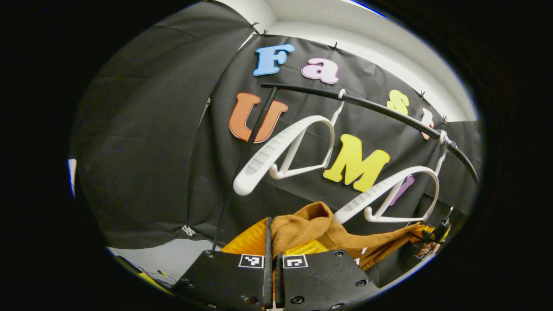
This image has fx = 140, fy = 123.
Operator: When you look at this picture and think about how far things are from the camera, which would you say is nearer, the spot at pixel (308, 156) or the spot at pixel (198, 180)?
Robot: the spot at pixel (308, 156)
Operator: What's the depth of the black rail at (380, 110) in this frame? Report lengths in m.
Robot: about 0.171m
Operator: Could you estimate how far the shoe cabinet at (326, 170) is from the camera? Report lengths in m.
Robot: shoe cabinet not visible
